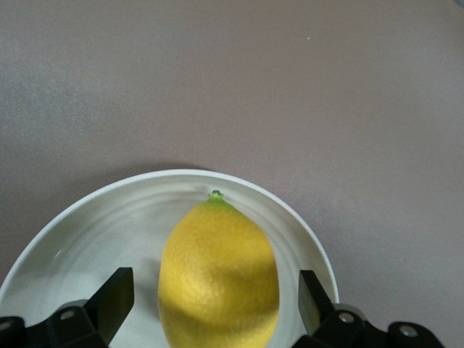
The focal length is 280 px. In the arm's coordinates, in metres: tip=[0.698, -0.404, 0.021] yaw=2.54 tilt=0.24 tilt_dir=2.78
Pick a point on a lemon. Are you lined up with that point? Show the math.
Lemon: at (217, 280)
Spot straight below the gripper: (216, 283)
Error right in the image ~ -0.005 m
Error up in the image ~ 0.018 m
Image right, in the arm's axes = (cos(yaw), sin(yaw)) = (cos(2.54), sin(2.54)) = (-0.824, 0.566)
Image up, in the arm's axes = (-sin(yaw), cos(yaw)) = (-0.566, -0.824)
Move = error right * image right + error up * image up = -0.005 * (-0.824, 0.566) + 0.018 * (-0.566, -0.824) = (-0.006, -0.018) m
Target = tip + move = (0.698, -0.404) + (-0.006, -0.018) = (0.692, -0.422) m
Distance to move = sqrt((-0.006)**2 + (-0.018)**2) = 0.019 m
Lined up (within 0.02 m)? 0.019 < 0.02, so yes
